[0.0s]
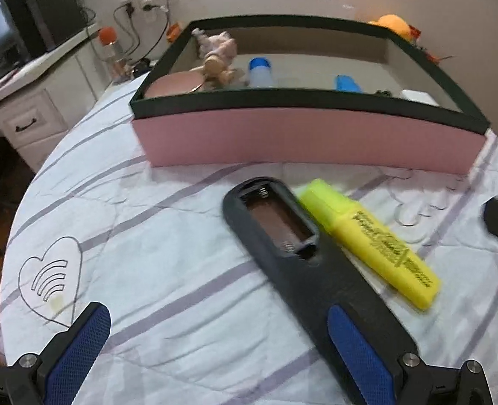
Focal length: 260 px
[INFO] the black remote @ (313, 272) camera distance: 12.3 centimetres
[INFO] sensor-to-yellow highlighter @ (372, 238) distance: 13.4 centimetres
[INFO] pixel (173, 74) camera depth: 18.0 centimetres
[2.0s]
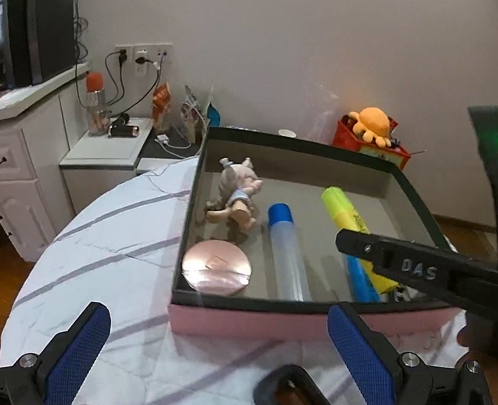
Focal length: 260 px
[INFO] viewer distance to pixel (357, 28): 87.9 centimetres
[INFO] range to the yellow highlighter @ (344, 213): 20.3 centimetres
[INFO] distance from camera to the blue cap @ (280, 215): 25.4 centimetres
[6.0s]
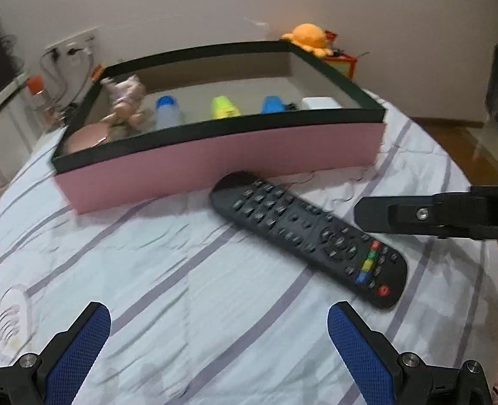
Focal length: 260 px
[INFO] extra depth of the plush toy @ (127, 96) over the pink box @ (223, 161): 5.0 centimetres
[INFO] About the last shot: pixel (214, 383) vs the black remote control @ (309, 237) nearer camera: pixel (214, 383)
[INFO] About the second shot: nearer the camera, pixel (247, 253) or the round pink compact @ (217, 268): the round pink compact @ (217, 268)
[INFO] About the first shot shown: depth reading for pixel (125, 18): 84.3 centimetres
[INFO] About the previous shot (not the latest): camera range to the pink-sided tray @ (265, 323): 16.2 centimetres
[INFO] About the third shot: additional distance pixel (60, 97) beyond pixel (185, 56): 57.3 centimetres
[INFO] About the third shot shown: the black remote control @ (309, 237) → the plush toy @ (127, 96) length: 23.2 centimetres
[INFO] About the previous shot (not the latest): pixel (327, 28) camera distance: 88.6 centimetres
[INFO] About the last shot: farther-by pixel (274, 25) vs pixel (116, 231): 82.6 centimetres
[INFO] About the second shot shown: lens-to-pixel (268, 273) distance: 22.8 centimetres
